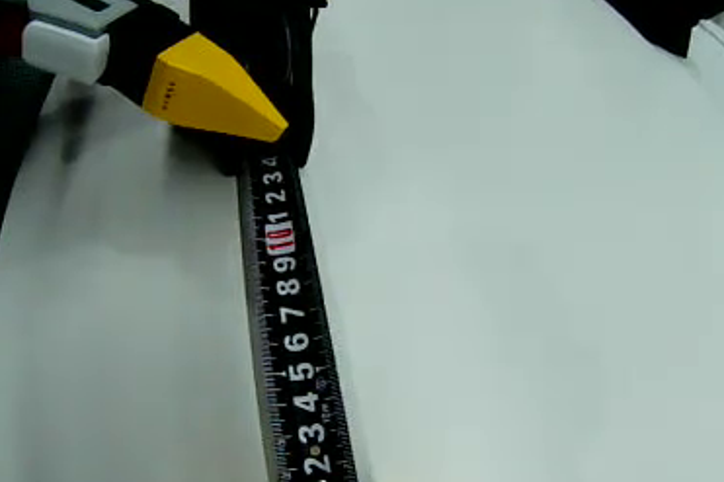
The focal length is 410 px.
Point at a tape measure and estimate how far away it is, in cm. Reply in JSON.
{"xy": [295, 365], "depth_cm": 11.9}
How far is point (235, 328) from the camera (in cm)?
14.6
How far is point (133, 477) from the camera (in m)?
0.125
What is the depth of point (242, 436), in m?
0.132
